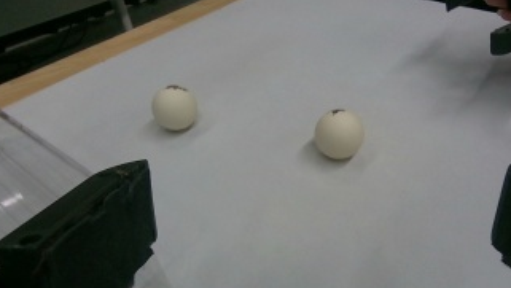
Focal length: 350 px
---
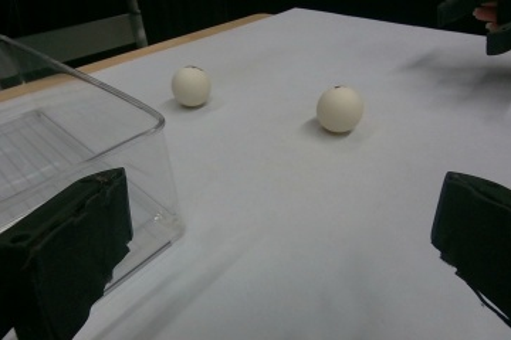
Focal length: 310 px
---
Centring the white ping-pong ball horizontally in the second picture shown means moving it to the left.
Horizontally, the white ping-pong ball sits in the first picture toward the right.
